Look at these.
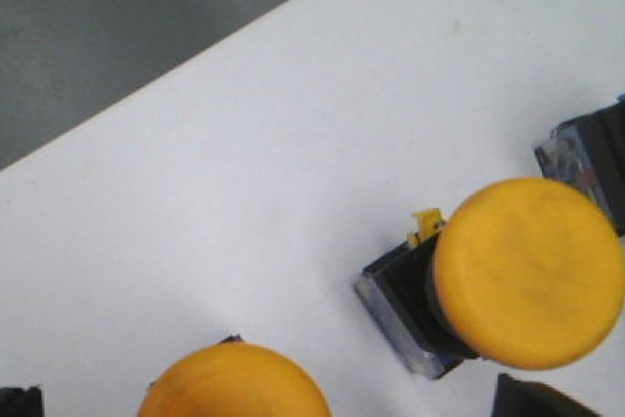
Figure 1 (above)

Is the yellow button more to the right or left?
right
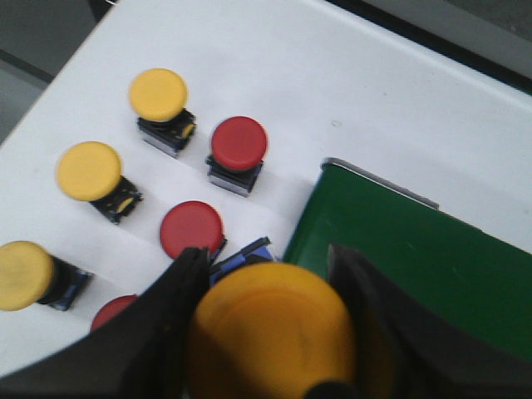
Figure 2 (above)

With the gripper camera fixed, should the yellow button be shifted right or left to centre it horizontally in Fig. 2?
right
